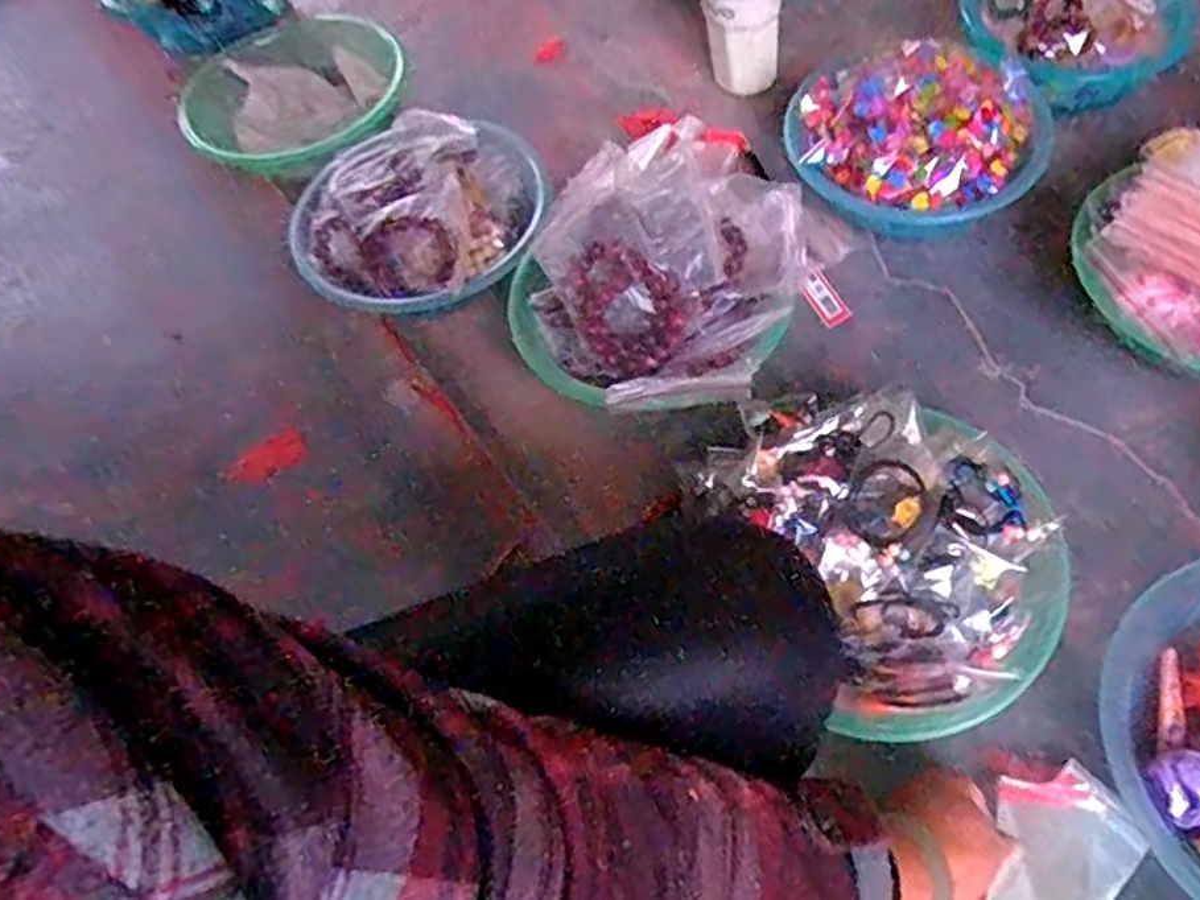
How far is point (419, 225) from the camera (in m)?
0.769
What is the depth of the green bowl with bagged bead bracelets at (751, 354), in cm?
68.8
